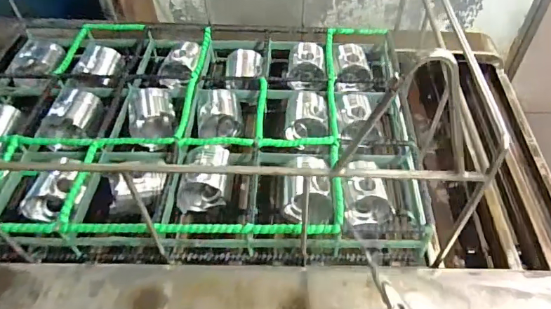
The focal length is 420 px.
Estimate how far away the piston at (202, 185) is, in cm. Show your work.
Endpoints: (202, 145), (202, 212)
Real size ≈ 11.1 cm
Apparent size = 212 − 145 = 67 px
Depth = focal length × real size / apparent size = 420 × 11.1 / 67 = 69.6 cm
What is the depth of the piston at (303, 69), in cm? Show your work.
Endpoints: (306, 42), (306, 90)
Real size ≈ 10.4 cm
Apparent size = 90 − 42 = 48 px
Depth = focal length × real size / apparent size = 420 × 10.4 / 48 = 91.0 cm
